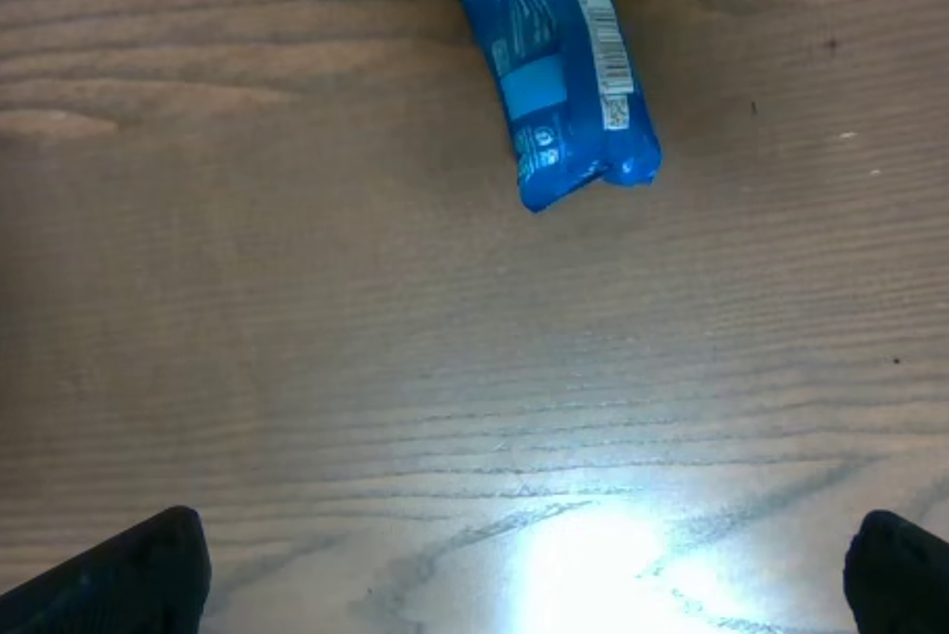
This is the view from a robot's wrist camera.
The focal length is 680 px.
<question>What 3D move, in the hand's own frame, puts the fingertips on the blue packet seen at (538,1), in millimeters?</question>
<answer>right: 6 mm, up: 66 mm, forward: 186 mm</answer>
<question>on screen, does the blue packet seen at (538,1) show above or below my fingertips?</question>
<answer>above</answer>
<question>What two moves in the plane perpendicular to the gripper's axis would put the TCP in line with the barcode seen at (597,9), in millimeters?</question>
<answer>right: 26 mm, up: 63 mm</answer>
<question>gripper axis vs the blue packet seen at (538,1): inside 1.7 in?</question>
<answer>no</answer>
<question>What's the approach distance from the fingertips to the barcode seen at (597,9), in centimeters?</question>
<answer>18.4 cm</answer>
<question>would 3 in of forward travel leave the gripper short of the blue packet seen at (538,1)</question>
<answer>yes</answer>
